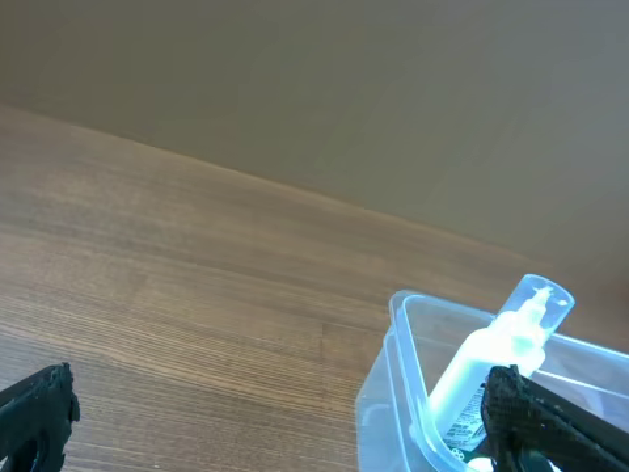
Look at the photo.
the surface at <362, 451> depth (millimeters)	292
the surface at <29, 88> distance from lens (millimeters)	539
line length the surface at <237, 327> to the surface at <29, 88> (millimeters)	459
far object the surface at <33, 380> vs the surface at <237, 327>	surface at <237, 327>
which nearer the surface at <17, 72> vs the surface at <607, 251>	surface at <17, 72>
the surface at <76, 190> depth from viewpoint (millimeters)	442
